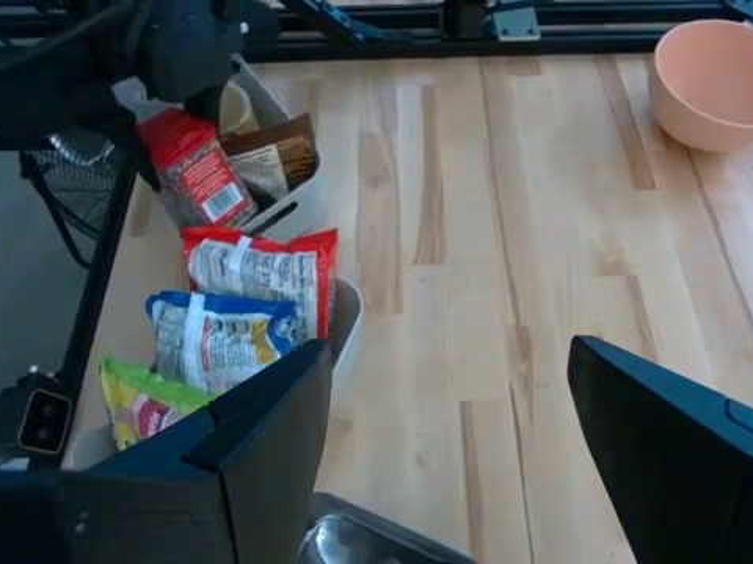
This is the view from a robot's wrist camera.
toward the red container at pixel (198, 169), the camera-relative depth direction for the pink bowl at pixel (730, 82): closer
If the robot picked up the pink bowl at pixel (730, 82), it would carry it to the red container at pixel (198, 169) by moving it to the left in the frame.
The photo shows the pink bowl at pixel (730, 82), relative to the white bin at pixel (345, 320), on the right.
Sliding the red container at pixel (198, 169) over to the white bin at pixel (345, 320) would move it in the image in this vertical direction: down.
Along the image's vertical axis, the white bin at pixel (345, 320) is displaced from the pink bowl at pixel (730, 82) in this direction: down.
